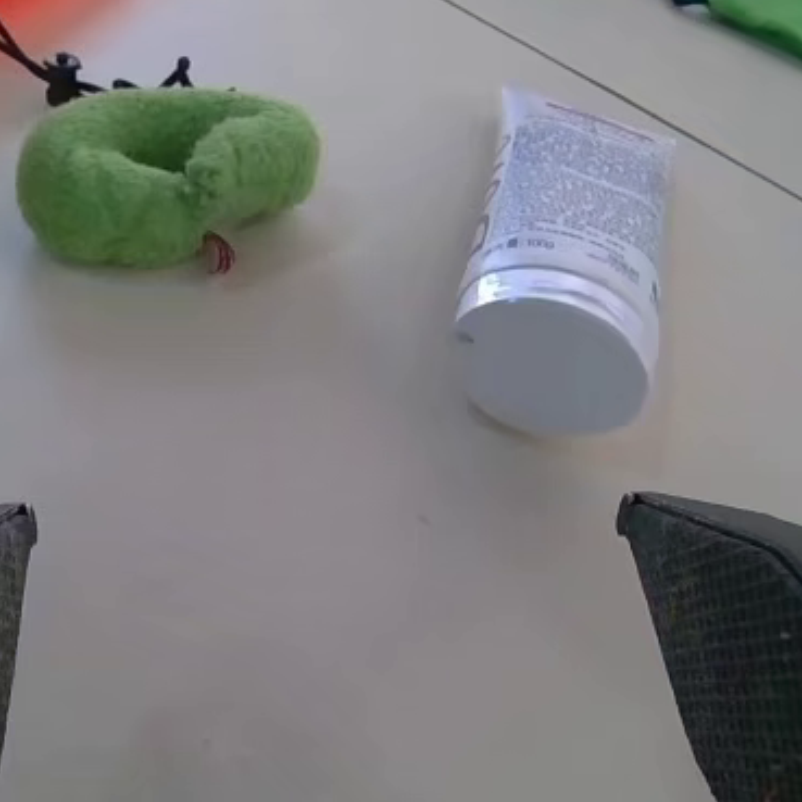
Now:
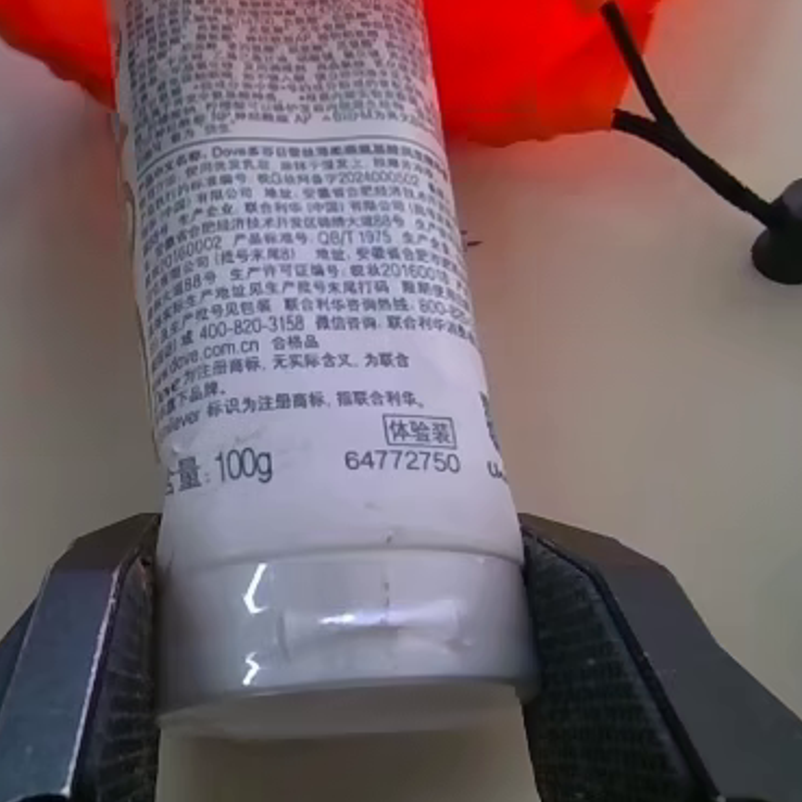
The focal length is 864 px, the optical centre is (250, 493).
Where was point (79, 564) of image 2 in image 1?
on the gripper
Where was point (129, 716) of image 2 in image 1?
on the gripper
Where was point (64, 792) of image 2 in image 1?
on the gripper
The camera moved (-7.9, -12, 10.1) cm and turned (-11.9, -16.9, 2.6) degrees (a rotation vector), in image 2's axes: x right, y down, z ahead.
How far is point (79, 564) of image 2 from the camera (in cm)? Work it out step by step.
Same point in image 1: it moves with the camera, so can't triangulate
Depth by eye ≈ 7.8 cm
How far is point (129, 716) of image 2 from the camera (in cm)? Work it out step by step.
Same point in image 1: it moves with the camera, so can't triangulate
Depth by eye ≈ 7.1 cm
